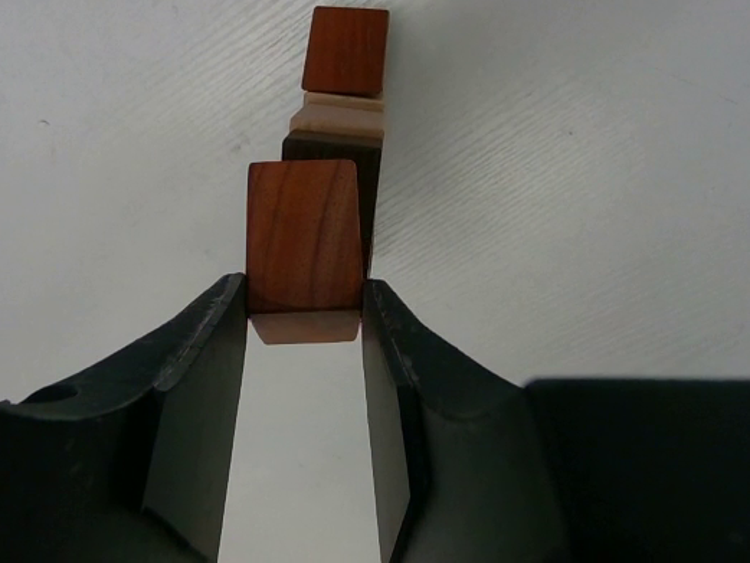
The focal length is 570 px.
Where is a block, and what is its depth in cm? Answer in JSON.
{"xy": [347, 45], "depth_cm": 21.2}
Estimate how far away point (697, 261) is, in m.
0.268
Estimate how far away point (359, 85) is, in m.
0.205
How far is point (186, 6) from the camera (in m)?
0.256
